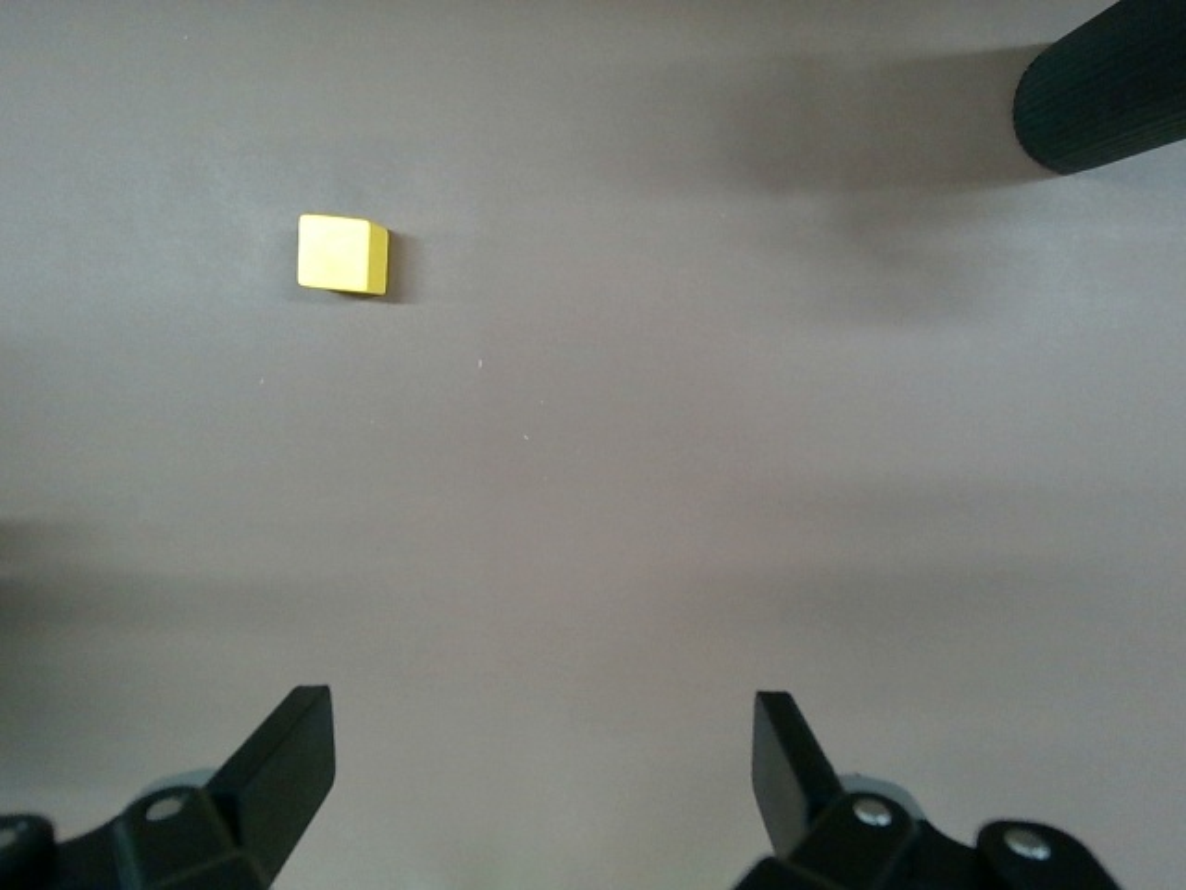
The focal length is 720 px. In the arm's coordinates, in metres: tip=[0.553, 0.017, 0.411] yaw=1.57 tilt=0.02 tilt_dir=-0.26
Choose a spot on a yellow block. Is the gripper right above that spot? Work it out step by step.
Yellow block: pixel (340, 249)
Spot straight below the gripper: (581, 452)
Gap right in the image ≈ -0.164 m
Gap up in the image ≈ 0.154 m
Image right, in the arm's axes = (cos(yaw), sin(yaw)) = (cos(1.57), sin(1.57)) = (0.001, 1.000)
Image up, in the arm's axes = (-sin(yaw), cos(yaw)) = (-1.000, 0.001)
Move = gap right · image right + gap up · image up = -0.164 · (0.001, 1.000) + 0.154 · (-1.000, 0.001) = (-0.154, -0.164) m
New position = tip + move = (0.553, 0.017) + (-0.154, -0.164) = (0.399, -0.147) m
Length of the move = √((-0.154)² + (-0.164)²) = 0.225 m
Lined up (within 0.02 m)? 0.225 ≥ 0.02, so no
